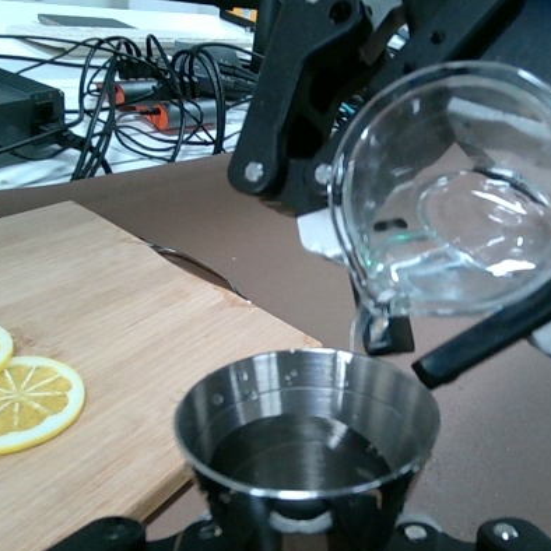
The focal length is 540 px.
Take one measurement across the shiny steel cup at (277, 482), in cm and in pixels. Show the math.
Actual size ≈ 3.5 cm
Endpoints: (197, 482), (411, 482)
Size in pixels = 411 − 197 = 214 px
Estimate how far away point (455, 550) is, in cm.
10.8
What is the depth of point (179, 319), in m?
0.33
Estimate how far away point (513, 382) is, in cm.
39.4
